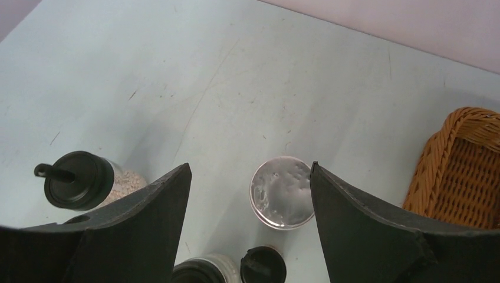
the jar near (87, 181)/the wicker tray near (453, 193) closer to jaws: jar
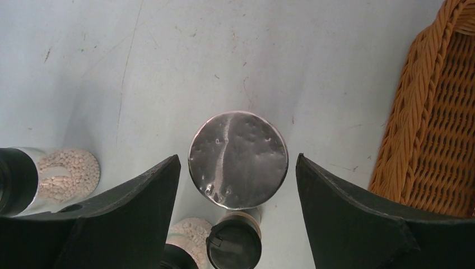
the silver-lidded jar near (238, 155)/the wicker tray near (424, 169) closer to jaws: silver-lidded jar
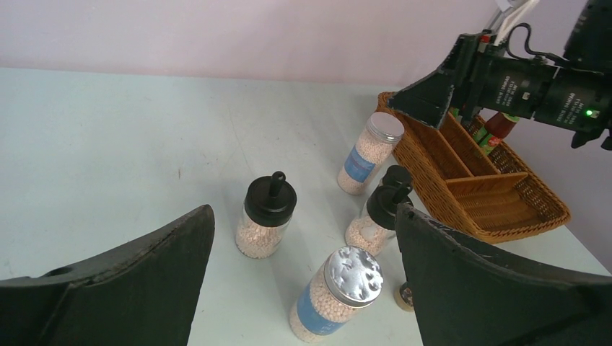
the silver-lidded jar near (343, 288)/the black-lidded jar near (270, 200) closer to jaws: silver-lidded jar
